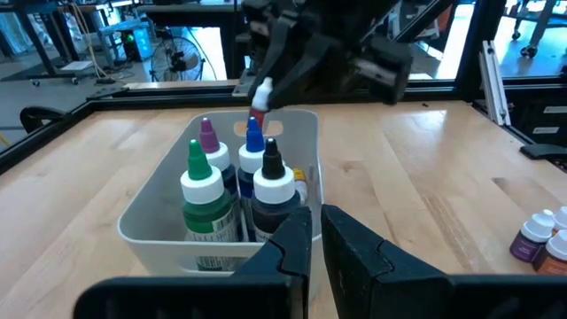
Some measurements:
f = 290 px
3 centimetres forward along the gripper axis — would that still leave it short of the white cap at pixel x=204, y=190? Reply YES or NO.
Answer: YES
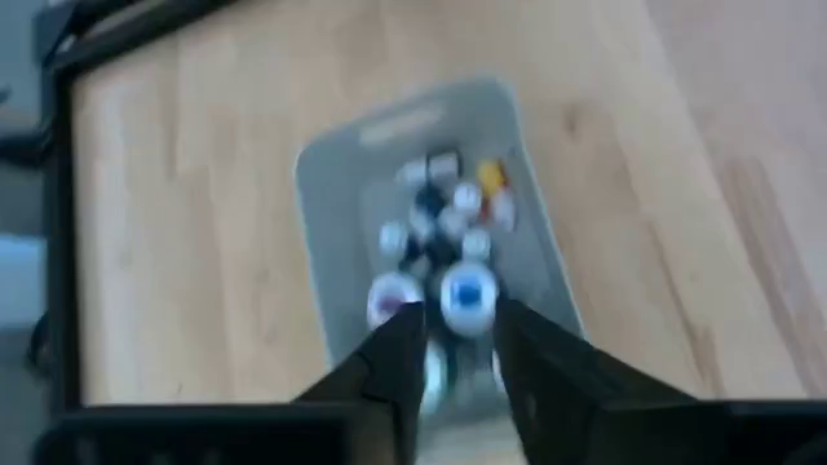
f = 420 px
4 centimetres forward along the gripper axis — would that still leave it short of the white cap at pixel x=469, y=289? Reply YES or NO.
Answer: YES
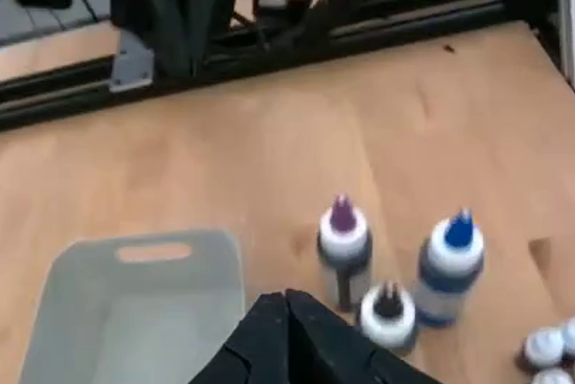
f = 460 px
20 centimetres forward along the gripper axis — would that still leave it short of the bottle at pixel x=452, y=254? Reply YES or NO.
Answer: NO
